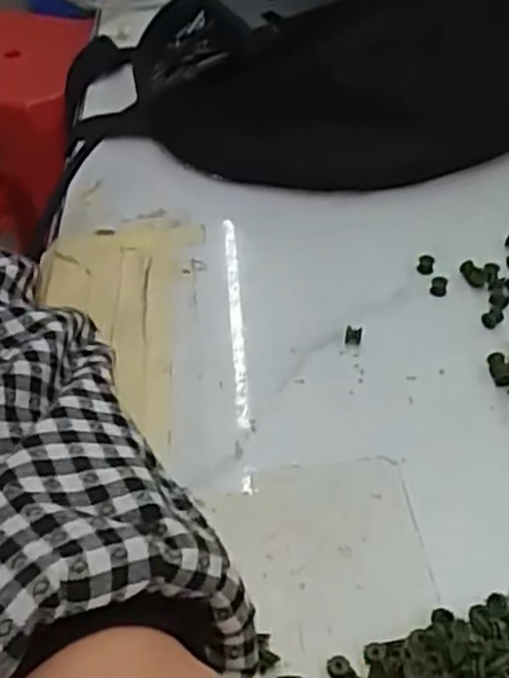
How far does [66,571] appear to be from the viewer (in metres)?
0.160

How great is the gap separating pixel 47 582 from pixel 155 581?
27 mm

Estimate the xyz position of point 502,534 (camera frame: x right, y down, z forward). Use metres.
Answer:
(0.085, 0.067, 0.269)

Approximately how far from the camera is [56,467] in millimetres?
192

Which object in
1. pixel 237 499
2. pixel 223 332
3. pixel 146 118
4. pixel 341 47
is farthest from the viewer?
pixel 146 118

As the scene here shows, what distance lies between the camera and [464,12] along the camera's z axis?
0.404m

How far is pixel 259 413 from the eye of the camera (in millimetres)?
311

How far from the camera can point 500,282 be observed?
0.356 meters

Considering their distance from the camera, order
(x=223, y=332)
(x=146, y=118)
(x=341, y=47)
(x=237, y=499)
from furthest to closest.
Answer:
(x=146, y=118)
(x=341, y=47)
(x=223, y=332)
(x=237, y=499)

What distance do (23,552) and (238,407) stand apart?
6.22 inches

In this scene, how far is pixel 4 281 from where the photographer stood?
266 mm

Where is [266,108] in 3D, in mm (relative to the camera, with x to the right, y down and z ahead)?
(6, -120, 416)

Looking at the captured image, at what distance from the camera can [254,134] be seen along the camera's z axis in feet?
1.435

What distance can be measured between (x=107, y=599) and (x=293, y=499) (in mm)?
124

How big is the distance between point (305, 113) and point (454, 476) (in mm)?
217

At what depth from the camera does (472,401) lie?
31.2 cm

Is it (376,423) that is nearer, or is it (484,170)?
(376,423)

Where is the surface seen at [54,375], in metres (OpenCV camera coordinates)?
(-0.062, 0.011, 0.243)

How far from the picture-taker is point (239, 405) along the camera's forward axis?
0.316m

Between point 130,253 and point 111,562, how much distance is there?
23.7cm

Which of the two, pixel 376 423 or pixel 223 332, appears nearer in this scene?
pixel 376 423

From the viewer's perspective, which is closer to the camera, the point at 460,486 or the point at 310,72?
the point at 460,486

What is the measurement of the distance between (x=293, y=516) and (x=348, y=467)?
0.030m
